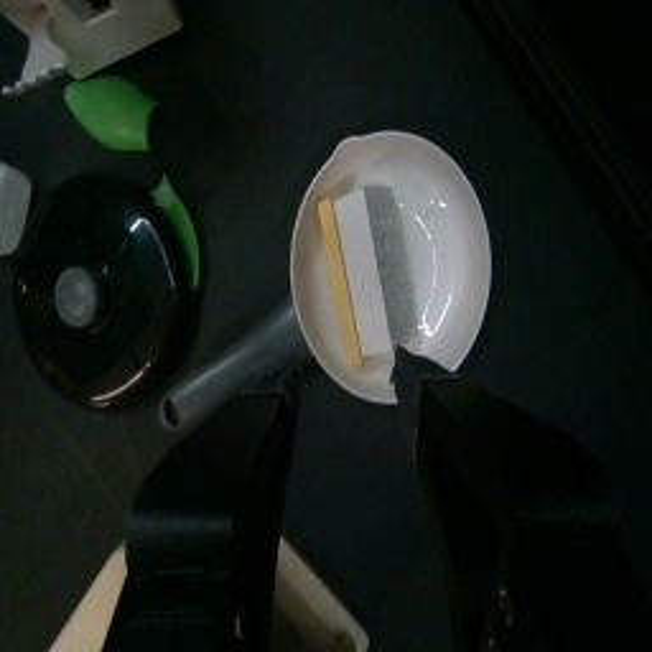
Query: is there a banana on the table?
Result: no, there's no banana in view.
Query: Give me the range from the camera to the point at [355, 273].
Result: 24.5 centimeters
Query: distance camera point [564, 184]
Result: 25.9 centimeters
Query: How far from the camera would you say the white pan at [439, 243] is?
Result: 25.6 centimeters
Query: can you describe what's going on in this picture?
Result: a dark gripper is reaching over a black surface toward a small pan with a white inside and a grey handle, which has a yellow, white and grey block in it. to the left there's a shiny black lid with a round knob and some bright green pieces next to it. parts of a few pale objects show at the left and bottom edges, and the lighting is pretty dim.
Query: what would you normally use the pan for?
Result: cooking or frying food
